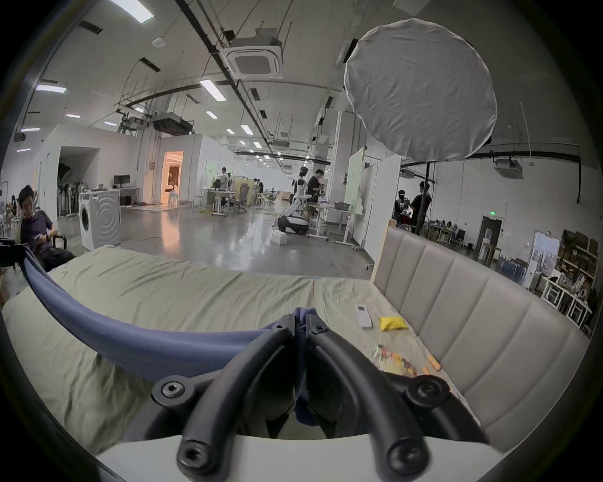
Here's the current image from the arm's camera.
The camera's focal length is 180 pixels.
is point (262,281) closer than 4 ft to the camera
(A) No (B) Yes
(B) Yes
is point (326,145) closer than 37 ft to the camera
(A) No (B) Yes
(B) Yes
is point (264,229) closer than 10 ft to the camera
(A) Yes (B) No
(B) No
is point (388,201) closer than 3.9 ft to the camera
(A) Yes (B) No
(B) No
is point (365,298) closer than 2 ft to the camera
(A) No (B) Yes
(A) No
is point (413,174) closer than 60 ft to the camera
(A) Yes (B) No
(A) Yes
Report the depth value at point (225,261).
(A) 14.3 ft (B) 7.1 ft (C) 28.9 ft
(B) 7.1 ft
